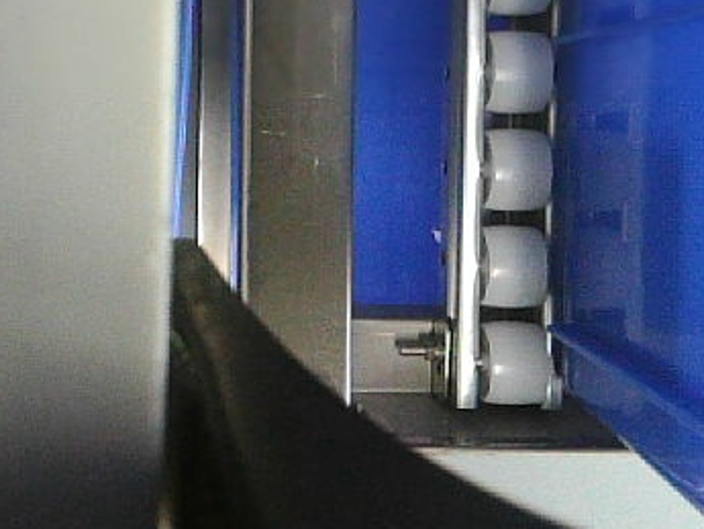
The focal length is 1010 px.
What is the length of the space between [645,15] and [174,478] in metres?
0.241

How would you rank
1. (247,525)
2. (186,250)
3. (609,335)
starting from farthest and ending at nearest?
(609,335) > (186,250) > (247,525)

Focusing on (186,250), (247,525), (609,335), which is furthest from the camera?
(609,335)

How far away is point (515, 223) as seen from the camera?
36.8 cm

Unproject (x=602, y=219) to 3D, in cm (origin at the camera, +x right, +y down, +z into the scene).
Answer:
(7.8, -1.5, 33.0)

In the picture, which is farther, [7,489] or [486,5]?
[486,5]

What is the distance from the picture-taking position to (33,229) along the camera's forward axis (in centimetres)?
8.1

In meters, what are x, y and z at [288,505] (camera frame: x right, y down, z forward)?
(-0.004, 0.016, 0.071)

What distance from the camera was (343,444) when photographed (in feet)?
0.269

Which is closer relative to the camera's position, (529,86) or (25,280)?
(25,280)

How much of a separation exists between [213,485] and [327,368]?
0.815 feet

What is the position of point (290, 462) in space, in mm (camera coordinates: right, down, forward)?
(-5, 15, 78)

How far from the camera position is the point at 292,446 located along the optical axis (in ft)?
0.264

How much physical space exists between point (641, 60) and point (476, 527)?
254mm

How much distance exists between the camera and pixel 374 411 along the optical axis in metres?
0.372

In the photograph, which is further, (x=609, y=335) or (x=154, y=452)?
(x=609, y=335)

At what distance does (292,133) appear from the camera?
0.314 metres

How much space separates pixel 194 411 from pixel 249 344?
0.035 ft

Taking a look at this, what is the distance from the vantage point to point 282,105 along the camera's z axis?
0.312m

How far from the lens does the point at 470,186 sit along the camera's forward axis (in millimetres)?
363

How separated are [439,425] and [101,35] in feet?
0.999

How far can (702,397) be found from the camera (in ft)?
0.852

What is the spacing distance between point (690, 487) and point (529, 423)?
4.42 inches
